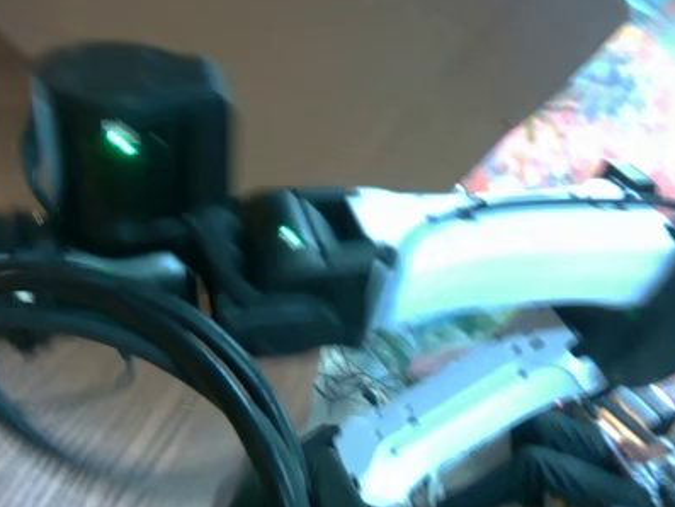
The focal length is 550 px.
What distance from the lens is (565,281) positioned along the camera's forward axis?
314 mm

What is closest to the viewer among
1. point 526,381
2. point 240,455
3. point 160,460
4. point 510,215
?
point 510,215

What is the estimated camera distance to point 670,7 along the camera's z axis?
96.20 inches

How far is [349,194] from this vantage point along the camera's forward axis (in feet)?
0.937

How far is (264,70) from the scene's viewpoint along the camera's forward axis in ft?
2.845

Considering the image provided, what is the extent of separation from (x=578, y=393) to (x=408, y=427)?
4.72 inches

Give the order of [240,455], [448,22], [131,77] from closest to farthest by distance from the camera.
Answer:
[131,77]
[240,455]
[448,22]

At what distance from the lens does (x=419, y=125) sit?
884 millimetres

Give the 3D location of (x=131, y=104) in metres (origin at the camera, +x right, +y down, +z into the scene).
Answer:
(-0.069, -0.050, 0.182)

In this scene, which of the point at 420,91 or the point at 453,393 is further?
the point at 420,91

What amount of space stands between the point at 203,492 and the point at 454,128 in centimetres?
64.4

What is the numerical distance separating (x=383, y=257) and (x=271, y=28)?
0.691 metres

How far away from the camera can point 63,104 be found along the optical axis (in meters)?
0.180

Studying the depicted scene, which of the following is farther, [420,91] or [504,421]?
[420,91]

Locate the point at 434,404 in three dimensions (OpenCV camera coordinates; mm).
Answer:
(69, 109, 400)

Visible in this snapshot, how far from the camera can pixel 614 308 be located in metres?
0.351

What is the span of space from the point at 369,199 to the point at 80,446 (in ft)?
1.160

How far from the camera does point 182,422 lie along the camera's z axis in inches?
22.18

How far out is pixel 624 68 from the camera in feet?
8.201

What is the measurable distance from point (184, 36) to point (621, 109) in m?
2.262

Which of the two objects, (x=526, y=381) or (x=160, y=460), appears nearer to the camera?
(x=526, y=381)

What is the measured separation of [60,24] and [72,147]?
2.726 feet

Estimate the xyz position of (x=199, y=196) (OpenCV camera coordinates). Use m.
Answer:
(-0.056, -0.023, 0.220)
